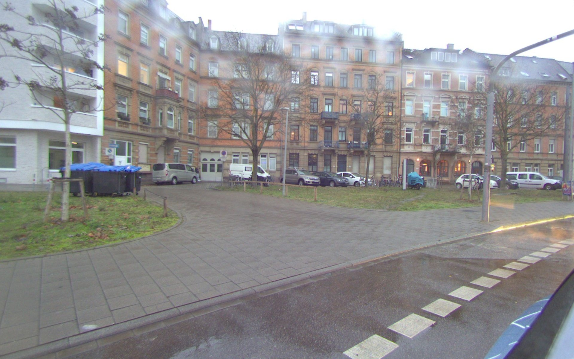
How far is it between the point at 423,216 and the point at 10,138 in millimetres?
29206

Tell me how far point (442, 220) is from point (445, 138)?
1477 inches

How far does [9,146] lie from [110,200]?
18060mm

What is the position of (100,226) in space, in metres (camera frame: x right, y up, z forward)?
(-4.23, -1.14, 6.89)

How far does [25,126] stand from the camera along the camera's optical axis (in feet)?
68.3

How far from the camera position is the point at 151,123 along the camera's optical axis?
2963 cm

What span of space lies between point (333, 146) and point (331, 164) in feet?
8.08

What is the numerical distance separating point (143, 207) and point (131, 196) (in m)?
4.47

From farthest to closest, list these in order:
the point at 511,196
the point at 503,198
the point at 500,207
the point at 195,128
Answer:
the point at 195,128 → the point at 511,196 → the point at 503,198 → the point at 500,207

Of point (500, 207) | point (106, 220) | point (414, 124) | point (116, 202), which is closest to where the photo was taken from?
point (106, 220)

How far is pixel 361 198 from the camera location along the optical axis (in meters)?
15.4

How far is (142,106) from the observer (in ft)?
94.5

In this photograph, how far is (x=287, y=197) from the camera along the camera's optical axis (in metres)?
15.1

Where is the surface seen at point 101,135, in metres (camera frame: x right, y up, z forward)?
(-15.05, 3.21, 24.56)

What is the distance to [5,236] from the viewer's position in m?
5.87

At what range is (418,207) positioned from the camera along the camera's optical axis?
12.5 meters

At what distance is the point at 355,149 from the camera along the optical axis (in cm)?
3907

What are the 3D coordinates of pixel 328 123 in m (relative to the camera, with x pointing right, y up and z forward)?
(5.85, 6.57, 38.67)

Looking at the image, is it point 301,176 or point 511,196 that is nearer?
point 511,196

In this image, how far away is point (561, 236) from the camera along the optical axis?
7.75 meters

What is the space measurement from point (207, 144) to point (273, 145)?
8.31 metres

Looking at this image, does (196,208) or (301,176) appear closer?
(196,208)

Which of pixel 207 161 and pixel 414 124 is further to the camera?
pixel 414 124
